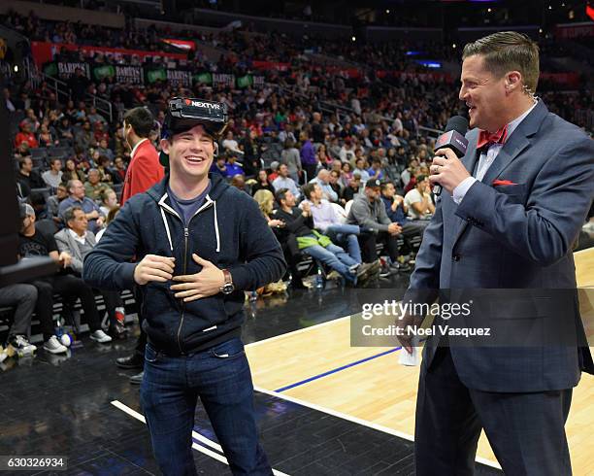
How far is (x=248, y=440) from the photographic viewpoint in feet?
7.00

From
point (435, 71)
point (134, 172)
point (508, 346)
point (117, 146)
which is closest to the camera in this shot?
point (508, 346)

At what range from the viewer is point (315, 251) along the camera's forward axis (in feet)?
26.4

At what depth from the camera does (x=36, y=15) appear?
20938mm

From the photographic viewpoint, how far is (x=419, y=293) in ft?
7.44

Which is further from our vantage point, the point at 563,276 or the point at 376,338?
the point at 376,338

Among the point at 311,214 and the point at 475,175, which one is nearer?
the point at 475,175

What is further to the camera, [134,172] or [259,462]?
[134,172]

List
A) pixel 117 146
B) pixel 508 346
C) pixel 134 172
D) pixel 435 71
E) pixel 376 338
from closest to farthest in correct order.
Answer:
pixel 508 346
pixel 134 172
pixel 376 338
pixel 117 146
pixel 435 71

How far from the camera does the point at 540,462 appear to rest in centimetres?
184

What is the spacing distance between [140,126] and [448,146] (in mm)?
2641

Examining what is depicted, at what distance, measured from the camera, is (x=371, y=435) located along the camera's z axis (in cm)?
361

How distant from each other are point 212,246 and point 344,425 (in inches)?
80.6

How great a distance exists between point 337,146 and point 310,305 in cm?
849

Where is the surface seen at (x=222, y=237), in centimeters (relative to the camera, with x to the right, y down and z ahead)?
(-25, 0, 216)

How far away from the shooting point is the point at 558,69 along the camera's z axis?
34188 millimetres

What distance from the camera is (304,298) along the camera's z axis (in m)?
7.34

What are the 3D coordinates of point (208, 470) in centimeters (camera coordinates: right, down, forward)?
(-46, 120, 327)

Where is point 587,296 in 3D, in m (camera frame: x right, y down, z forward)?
(3.31, 0.67, 7.21)

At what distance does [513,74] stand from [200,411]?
9.81 feet

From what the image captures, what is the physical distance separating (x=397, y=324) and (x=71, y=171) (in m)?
7.76

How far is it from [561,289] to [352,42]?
32.5 metres

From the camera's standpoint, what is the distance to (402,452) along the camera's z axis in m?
3.39
